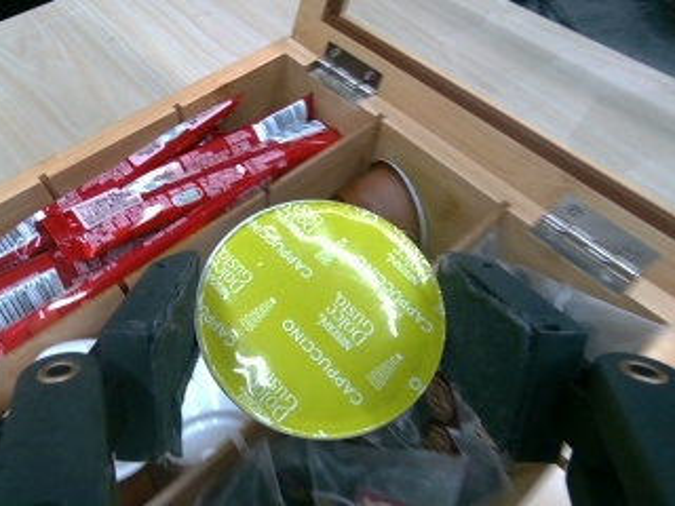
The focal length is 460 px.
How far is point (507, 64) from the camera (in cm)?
35.7
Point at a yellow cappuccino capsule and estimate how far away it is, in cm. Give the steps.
Pixel: (319, 321)
Endpoints: (197, 319), (444, 319)
Size in the image = 444 - 197 = 247 px
True size ≈ 4.6 cm
Distance = focal length * true size / size in the image = 460 * 4.6 / 247 = 8.6 cm
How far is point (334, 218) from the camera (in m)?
0.090
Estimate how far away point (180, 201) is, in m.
0.187
